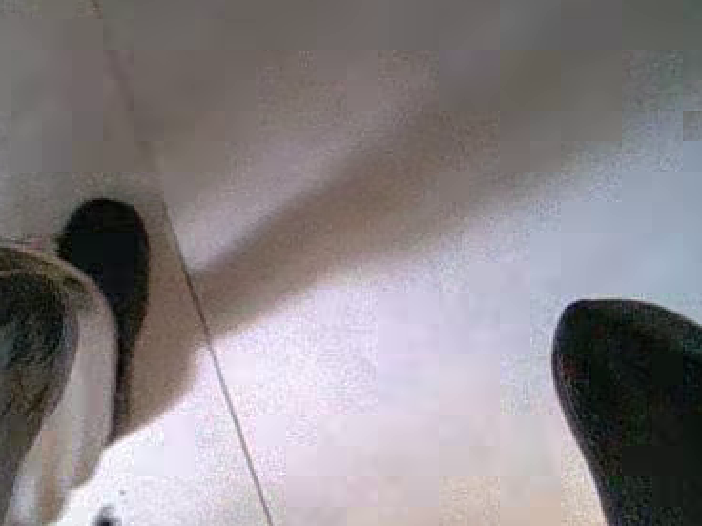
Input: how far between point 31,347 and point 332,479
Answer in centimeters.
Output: Looks like 64.4 cm.
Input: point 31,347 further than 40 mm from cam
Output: Yes.
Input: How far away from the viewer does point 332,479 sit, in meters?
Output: Approximately 0.706 m.
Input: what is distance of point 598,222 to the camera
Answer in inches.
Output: Point 598,222 sits about 28.1 in away.
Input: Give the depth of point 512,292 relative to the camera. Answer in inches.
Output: Roughly 27.8 in from the viewpoint.
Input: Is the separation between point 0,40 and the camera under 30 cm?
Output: No.
